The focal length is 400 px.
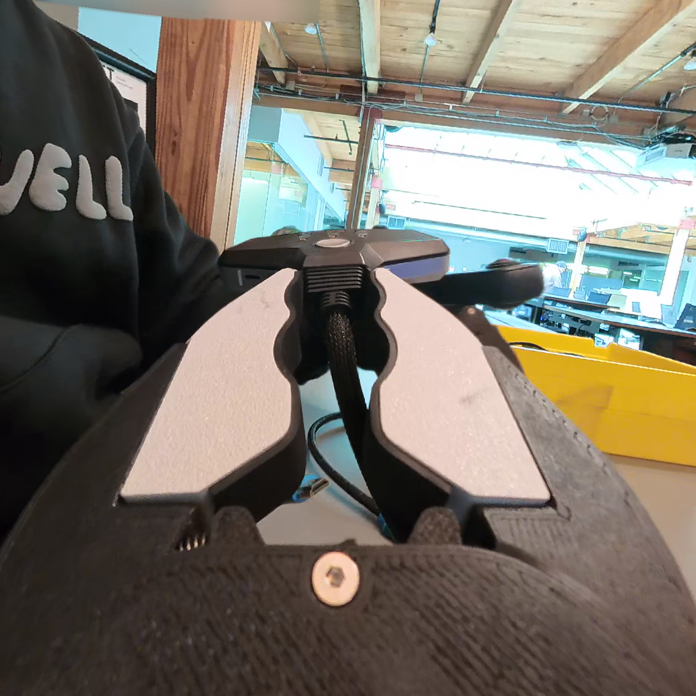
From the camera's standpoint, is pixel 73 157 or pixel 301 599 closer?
pixel 301 599

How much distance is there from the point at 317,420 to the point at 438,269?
0.838 ft

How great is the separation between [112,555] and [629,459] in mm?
530

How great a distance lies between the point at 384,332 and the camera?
0.099 meters

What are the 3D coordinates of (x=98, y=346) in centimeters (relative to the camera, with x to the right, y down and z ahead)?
(-18.8, -0.3, 29.6)

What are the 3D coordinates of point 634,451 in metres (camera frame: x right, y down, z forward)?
(0.311, 0.107, 0.464)

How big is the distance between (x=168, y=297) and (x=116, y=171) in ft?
0.409

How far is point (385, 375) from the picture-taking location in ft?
0.288

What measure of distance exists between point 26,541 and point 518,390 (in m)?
0.087

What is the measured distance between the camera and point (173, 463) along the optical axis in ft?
0.229

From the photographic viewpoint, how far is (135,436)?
7.4cm

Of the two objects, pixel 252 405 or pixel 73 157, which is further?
pixel 73 157

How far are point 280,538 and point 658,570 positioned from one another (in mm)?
214

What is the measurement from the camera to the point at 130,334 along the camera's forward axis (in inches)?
14.17

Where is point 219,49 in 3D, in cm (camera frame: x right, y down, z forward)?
(-28.7, -66.7, 80.7)

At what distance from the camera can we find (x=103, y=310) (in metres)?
0.329

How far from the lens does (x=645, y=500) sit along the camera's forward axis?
37.3 cm

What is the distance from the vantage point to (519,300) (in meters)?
0.268

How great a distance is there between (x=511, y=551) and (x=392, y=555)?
0.018 meters

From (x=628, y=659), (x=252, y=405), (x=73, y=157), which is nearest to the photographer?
(x=628, y=659)

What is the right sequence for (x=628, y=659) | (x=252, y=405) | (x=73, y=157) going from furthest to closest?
(x=73, y=157)
(x=252, y=405)
(x=628, y=659)

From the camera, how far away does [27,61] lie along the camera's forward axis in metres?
0.249
